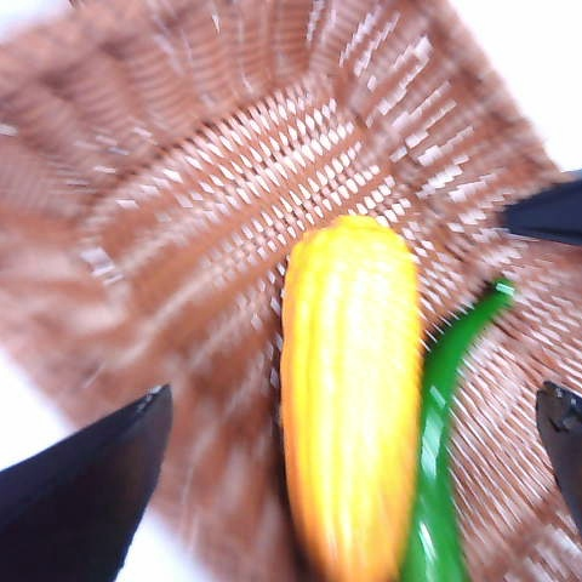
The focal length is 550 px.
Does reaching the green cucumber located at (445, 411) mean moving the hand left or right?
right
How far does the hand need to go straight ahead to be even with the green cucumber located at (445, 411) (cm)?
8.5 centimetres
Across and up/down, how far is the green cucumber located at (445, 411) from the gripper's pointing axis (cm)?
3.7 centimetres right, then 5.7 centimetres down
